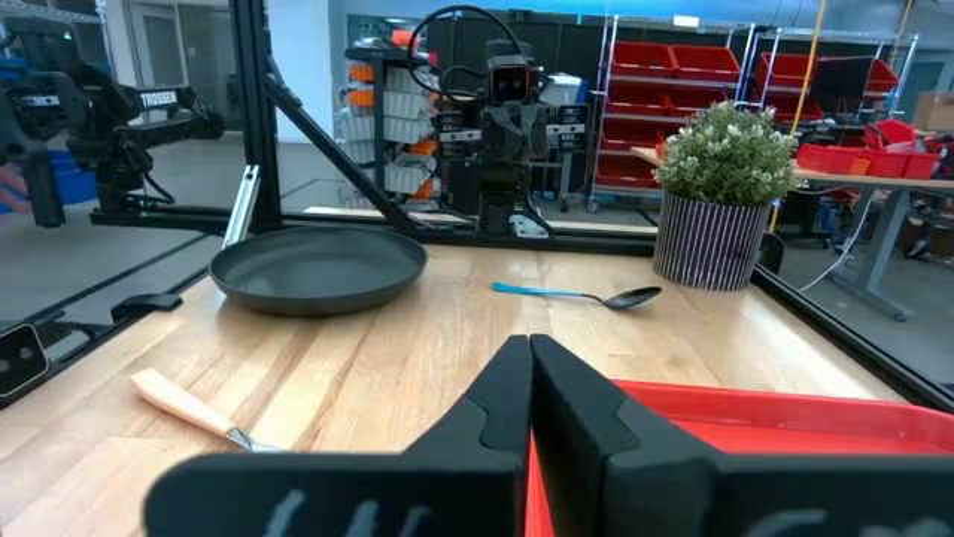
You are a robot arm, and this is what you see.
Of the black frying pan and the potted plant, the potted plant is taller.
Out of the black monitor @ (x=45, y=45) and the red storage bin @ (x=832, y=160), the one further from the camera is the red storage bin.
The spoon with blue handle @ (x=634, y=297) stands 17 millimetres high.
